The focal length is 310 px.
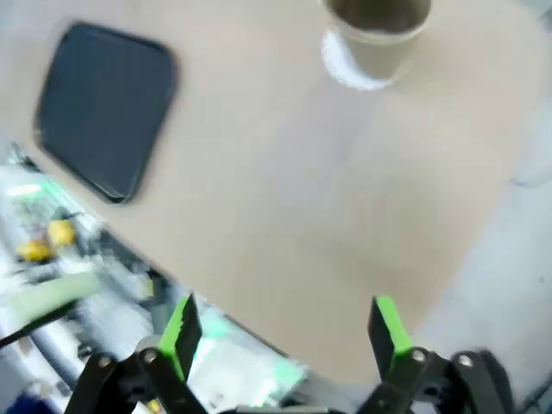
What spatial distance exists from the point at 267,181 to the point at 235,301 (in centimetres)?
17.8

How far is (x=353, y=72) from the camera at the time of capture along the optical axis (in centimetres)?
33.4

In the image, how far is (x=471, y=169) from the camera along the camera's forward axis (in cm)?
31.4

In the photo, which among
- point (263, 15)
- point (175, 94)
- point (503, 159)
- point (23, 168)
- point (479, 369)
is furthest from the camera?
point (23, 168)

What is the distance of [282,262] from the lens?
1.317 ft

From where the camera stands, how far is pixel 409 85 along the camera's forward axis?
319mm

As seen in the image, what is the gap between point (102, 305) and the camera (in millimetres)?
739

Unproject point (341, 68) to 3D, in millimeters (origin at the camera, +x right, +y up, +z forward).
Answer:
(77, 174, 337)

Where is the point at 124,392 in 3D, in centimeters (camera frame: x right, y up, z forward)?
(-5.1, -5.9, 8.3)

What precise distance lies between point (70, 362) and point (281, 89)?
3.393 feet

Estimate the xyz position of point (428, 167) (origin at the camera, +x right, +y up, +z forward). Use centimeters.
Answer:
(17.5, 5.5, 33.0)

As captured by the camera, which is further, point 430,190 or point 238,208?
point 238,208

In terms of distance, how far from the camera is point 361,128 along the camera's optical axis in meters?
0.344

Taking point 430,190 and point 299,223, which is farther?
point 299,223

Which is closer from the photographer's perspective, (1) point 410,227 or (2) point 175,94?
(1) point 410,227

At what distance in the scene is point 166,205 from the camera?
0.438 metres

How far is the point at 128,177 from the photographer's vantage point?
448 mm

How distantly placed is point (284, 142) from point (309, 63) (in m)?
0.104

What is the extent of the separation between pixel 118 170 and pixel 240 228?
227 mm

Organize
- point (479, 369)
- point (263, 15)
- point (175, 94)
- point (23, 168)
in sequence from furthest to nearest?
point (23, 168) > point (175, 94) > point (263, 15) > point (479, 369)

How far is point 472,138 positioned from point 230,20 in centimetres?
34.2

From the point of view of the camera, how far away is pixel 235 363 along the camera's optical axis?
0.552 m

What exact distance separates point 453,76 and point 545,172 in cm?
58.6
